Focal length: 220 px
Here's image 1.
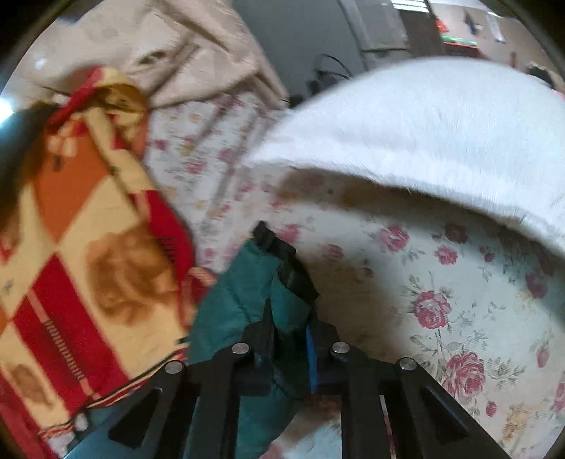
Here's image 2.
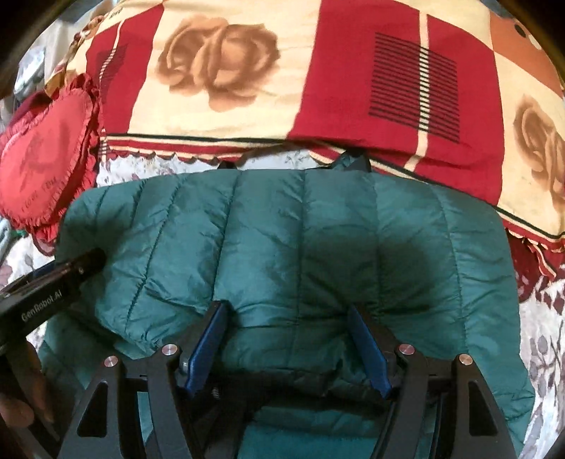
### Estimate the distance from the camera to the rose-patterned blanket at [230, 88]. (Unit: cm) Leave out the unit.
20.9

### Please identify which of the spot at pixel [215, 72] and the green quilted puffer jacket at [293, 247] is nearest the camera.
green quilted puffer jacket at [293, 247]

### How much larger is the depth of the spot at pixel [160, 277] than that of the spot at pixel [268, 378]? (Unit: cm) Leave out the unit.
2.8

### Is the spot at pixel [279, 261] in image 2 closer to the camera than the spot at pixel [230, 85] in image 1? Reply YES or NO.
YES.

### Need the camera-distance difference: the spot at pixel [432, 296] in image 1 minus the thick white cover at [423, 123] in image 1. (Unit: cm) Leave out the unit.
3.3

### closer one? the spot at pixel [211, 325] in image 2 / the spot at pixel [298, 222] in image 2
spot at pixel [211, 325] in image 2

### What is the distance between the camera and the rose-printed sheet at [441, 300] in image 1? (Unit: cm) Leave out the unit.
11.1

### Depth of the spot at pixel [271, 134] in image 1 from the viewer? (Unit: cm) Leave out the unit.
15.7

